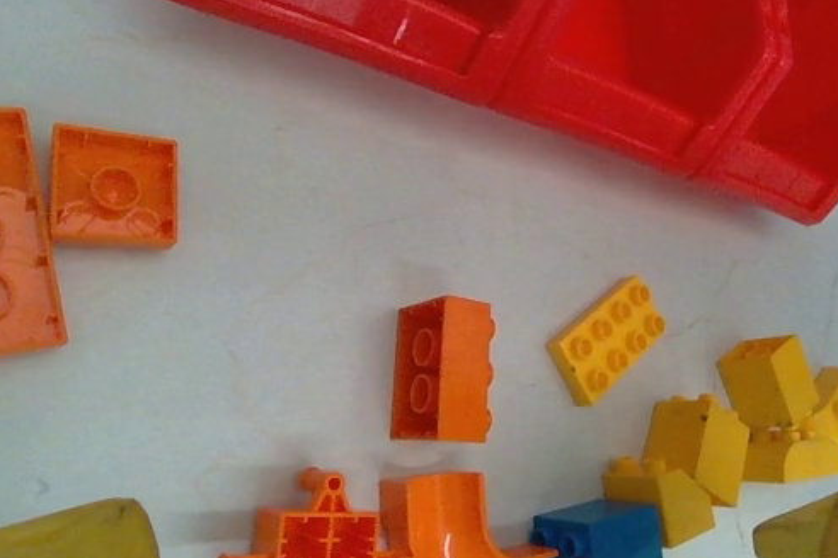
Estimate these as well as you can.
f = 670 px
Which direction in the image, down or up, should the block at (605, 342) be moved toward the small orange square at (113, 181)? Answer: up
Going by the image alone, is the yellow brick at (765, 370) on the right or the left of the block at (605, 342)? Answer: right
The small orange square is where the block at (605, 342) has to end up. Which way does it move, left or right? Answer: left
